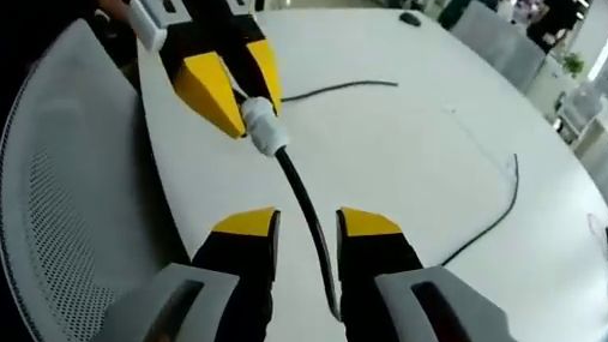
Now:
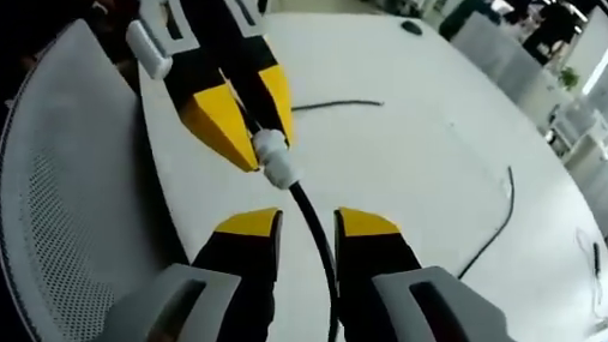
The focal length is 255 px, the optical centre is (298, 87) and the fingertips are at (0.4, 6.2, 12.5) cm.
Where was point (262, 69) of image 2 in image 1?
[250, 42]
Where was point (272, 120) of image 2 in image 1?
[260, 89]
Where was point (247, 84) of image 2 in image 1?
[236, 57]
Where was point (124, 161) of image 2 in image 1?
[125, 161]
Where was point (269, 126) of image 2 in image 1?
[256, 95]
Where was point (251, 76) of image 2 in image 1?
[240, 48]
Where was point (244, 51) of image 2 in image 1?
[233, 26]
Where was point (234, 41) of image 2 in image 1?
[224, 18]
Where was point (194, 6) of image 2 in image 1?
out of view
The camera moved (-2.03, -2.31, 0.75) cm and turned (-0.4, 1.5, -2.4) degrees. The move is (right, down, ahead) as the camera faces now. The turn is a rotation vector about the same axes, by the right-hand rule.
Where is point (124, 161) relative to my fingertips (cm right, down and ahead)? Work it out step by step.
Same point in image 1: (125, 161)
Lens distortion: too large to triangulate
Depth by eye ≈ 25.8 cm
Right of the camera ≈ -22.2 cm
Down from the camera ≈ 9.4 cm
From the fingertips = (right, down, depth) - fingertips = (-22.2, 9.4, 25.8) - (0.4, 6.2, 12.5) = (-22.6, 3.2, 13.3) cm
Would the fingertips close on that exact spot? no
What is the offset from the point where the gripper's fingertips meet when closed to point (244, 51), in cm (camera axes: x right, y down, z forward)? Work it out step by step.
Same point in image 1: (233, 26)
Lens distortion: too large to triangulate
Depth by eye ≈ 14.1 cm
Right of the camera ≈ -3.1 cm
Down from the camera ≈ -2.1 cm
From the fingertips = (right, down, depth) - fingertips = (-3.1, -2.1, 14.1) - (0.4, 6.2, 12.5) = (-3.5, -8.3, 1.6) cm
Would the fingertips close on that exact spot? no
